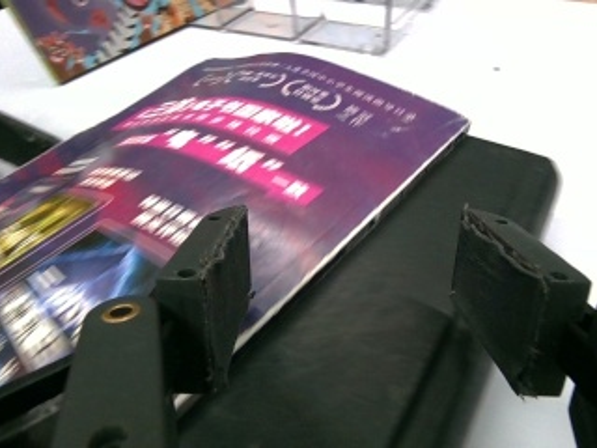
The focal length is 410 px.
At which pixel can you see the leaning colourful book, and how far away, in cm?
[103,23], 33.1 cm

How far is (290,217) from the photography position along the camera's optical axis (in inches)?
5.32

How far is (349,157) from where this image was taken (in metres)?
0.158

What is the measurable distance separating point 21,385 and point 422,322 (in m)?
0.089

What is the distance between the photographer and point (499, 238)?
0.261 ft

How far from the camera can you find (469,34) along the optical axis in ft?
1.033

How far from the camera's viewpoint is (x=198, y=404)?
0.321 feet

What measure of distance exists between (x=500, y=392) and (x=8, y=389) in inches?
5.21

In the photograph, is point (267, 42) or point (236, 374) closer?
point (236, 374)

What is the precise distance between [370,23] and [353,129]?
22.6 centimetres

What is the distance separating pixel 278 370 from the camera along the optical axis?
0.105m

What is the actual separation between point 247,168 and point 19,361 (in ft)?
0.309

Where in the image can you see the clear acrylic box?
(336, 23)

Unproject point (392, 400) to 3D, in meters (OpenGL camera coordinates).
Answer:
(0.023, -0.042, -0.096)

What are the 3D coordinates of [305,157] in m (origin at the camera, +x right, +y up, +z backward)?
(0.003, 0.026, -0.161)

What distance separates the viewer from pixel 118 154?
7.40 inches

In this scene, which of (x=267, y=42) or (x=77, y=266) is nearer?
(x=77, y=266)

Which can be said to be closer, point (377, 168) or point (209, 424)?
point (209, 424)

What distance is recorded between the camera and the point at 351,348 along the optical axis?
107mm
